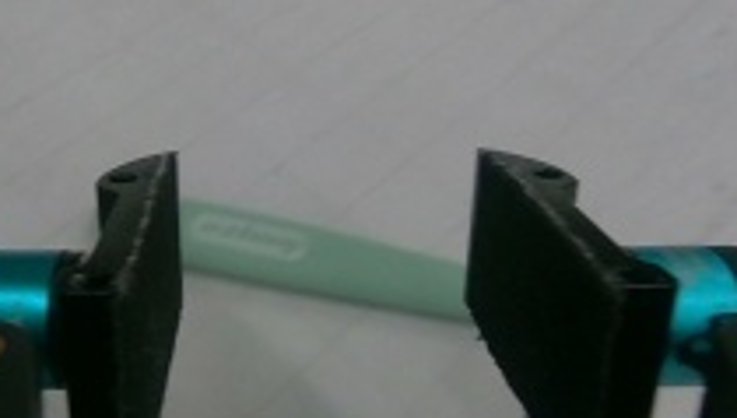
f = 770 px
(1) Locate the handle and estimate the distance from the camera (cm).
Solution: (296, 254), 16.2 centimetres
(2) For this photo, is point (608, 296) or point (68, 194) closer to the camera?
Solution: point (608, 296)
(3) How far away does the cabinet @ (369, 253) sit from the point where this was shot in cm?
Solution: not in this picture
